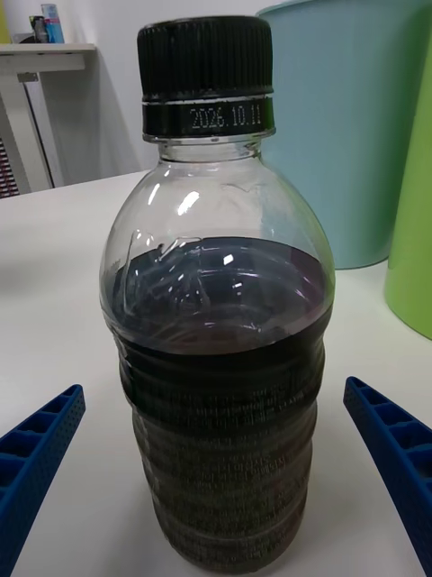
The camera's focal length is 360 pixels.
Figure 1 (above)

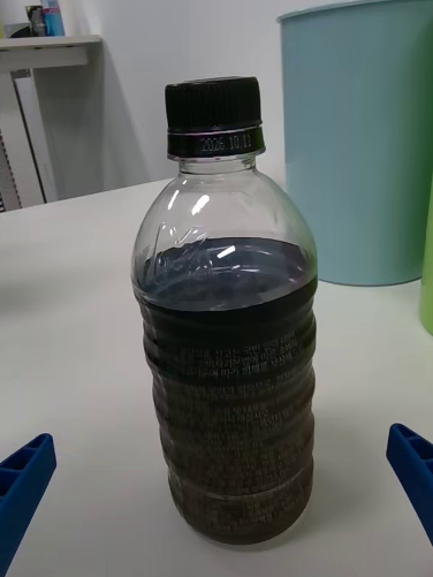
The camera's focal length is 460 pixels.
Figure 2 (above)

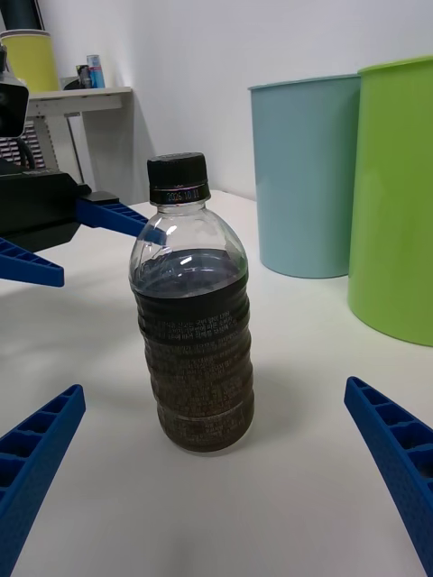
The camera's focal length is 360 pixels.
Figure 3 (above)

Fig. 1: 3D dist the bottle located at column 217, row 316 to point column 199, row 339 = 7 millimeters.
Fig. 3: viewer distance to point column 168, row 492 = 211 millimeters.
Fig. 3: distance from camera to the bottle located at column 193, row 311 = 182 millimeters.
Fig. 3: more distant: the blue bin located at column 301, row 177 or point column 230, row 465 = The blue bin located at column 301, row 177.
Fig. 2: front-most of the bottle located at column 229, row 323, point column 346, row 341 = The bottle located at column 229, row 323.
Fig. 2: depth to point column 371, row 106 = 344 millimeters.
